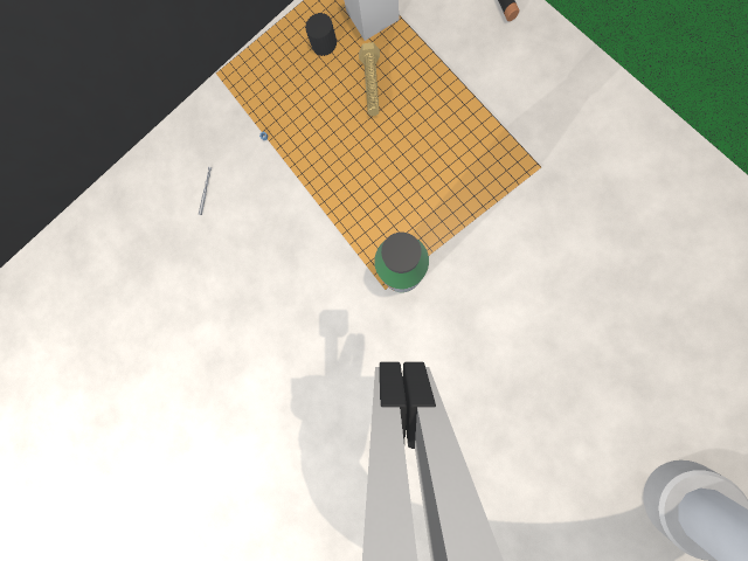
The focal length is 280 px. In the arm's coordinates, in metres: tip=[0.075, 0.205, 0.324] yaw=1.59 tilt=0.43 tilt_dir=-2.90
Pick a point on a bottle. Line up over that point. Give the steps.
Bottle: at (401, 261)
Spot straight below the gripper: (402, 325)
Offset right in the image ≈ 0.000 m
Offset up in the image ≈ 0.060 m
Image right, in the arm's axes = (cos(yaw), sin(yaw)) = (cos(1.59), sin(1.59)) = (-0.019, 1.000)
Image up, in the arm's axes = (-sin(yaw), cos(yaw)) = (-1.000, -0.019)
Move = offset right × image right + offset up × image up = 0.000 × (-0.019, 1.000) + 0.060 × (-1.000, -0.019) = (-0.060, -0.001) m
New position = tip + move = (0.075, 0.205) + (-0.060, -0.001) = (0.015, 0.204) m
Distance to move = √((-0.060)² + (-0.001)²) = 0.060 m
Already lined up (within 0.02 m)? 0.060 ≥ 0.02, so no
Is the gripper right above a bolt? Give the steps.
Bolt: at (371, 61)
Spot straight below the gripper: (402, 325)
Offset right in the image ≈ -0.038 m
Offset up in the image ≈ 0.347 m
Image right, in the arm's axes = (cos(yaw), sin(yaw)) = (cos(1.59), sin(1.59)) = (-0.019, 1.000)
Image up, in the arm's axes = (-sin(yaw), cos(yaw)) = (-1.000, -0.019)
Move = offset right × image right + offset up × image up = -0.038 × (-0.019, 1.000) + 0.347 × (-1.000, -0.019) = (-0.346, -0.045) m
New position = tip + move = (0.075, 0.205) + (-0.346, -0.045) = (-0.271, 0.160) m
Distance to move = √((-0.346)² + (-0.045)²) = 0.349 m
Lined up (within 0.02 m)? 0.349 ≥ 0.02, so no
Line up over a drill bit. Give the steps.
Drill bit: at (205, 192)
Spot straight below the gripper: (402, 325)
Offset right in the image ≈ -0.279 m
Offset up in the image ≈ 0.186 m
Image right, in the arm's axes = (cos(yaw), sin(yaw)) = (cos(1.59), sin(1.59)) = (-0.019, 1.000)
Image up, in the arm's axes = (-sin(yaw), cos(yaw)) = (-1.000, -0.019)
Move = offset right × image right + offset up × image up = -0.279 × (-0.019, 1.000) + 0.186 × (-1.000, -0.019) = (-0.181, -0.283) m
New position = tip + move = (0.075, 0.205) + (-0.181, -0.283) = (-0.106, -0.078) m
Distance to move = √((-0.181)² + (-0.283)²) = 0.336 m
Already lined up (within 0.02 m)? 0.336 ≥ 0.02, so no
